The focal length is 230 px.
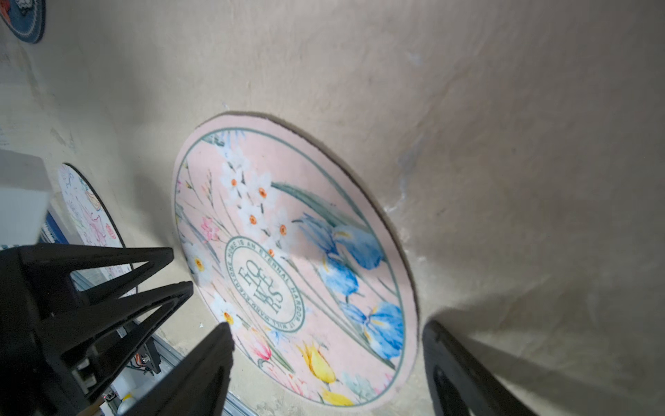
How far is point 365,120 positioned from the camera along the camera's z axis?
81mm

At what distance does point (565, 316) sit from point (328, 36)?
4.36 inches

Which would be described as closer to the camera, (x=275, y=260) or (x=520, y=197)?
(x=520, y=197)

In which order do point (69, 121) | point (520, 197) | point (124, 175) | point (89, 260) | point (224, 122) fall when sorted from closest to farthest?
point (520, 197) < point (224, 122) < point (89, 260) < point (124, 175) < point (69, 121)

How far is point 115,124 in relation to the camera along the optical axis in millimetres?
179

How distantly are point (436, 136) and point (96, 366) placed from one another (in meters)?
0.24

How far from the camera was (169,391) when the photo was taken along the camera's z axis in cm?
6.2

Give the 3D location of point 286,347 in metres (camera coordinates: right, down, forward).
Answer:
(-0.029, 0.090, 0.160)

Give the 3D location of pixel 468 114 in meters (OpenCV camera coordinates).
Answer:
(0.040, -0.024, 0.066)

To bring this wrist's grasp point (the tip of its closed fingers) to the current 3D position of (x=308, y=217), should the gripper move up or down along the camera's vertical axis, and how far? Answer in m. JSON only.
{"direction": "up", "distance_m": 0.046}

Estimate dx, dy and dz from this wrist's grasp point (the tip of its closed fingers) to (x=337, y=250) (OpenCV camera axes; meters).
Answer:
(0.004, -0.032, 0.012)

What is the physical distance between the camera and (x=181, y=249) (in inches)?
7.55

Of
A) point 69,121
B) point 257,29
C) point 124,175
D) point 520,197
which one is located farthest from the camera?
point 69,121

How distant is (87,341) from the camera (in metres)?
0.14

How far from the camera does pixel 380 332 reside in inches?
4.36

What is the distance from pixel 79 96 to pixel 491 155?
295 millimetres

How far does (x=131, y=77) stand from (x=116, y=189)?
12.6 centimetres

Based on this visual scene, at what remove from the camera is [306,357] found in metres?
0.15

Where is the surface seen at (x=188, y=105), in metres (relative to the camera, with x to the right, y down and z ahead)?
(-0.076, -0.051, 0.127)

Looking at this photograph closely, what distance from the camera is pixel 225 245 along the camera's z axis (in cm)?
15.6

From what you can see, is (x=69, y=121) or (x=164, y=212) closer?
(x=164, y=212)

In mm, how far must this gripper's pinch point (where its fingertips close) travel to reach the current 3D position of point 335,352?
47

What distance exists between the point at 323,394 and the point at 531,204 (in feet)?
0.52

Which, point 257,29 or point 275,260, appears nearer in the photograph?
point 257,29

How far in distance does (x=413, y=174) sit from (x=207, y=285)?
0.18 meters

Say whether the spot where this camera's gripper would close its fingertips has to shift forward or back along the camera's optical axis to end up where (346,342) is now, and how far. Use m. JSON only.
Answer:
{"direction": "forward", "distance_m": 0.031}

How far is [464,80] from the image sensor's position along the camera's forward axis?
0.06 metres
